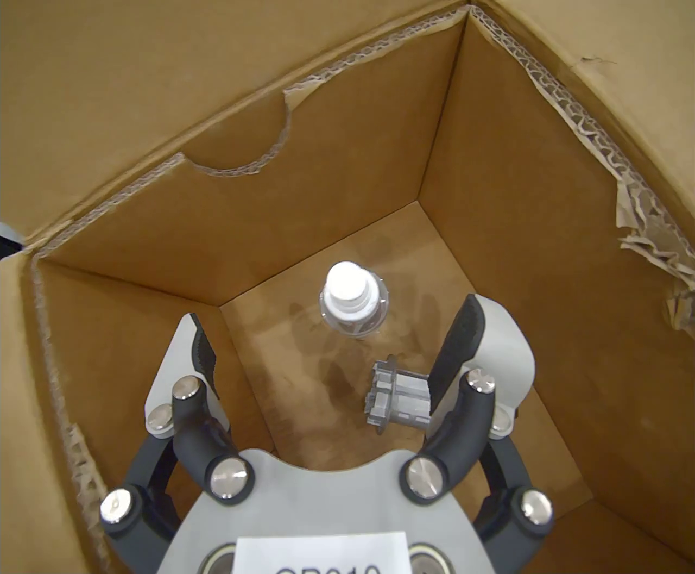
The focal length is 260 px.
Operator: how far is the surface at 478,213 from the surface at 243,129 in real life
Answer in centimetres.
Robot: 14.8 cm
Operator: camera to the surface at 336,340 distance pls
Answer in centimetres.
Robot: 23.4 cm
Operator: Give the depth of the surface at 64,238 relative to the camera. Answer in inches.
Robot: 4.6 in
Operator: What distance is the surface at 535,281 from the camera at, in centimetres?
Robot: 15.3 cm
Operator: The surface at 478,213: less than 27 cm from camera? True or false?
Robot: True
